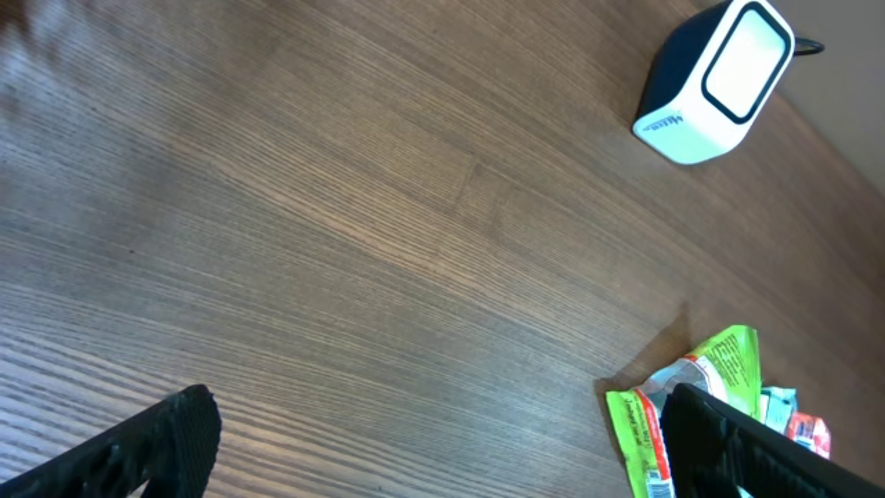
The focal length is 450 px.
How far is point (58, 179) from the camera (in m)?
0.245
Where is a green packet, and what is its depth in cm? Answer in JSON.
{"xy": [721, 367], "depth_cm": 42.0}
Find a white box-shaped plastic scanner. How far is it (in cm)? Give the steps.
Location: (723, 57)
Edges: (662, 46), (761, 107)
Size in the image = √((761 − 662)² + (107 − 46)²) = 116 px
Actual size ≈ 10.3 cm
Distance from the camera = focal length × actual size ÷ size in the image = 450 × 10.3 ÷ 116 = 40.0 cm
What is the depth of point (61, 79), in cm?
24.6
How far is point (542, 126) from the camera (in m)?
0.385
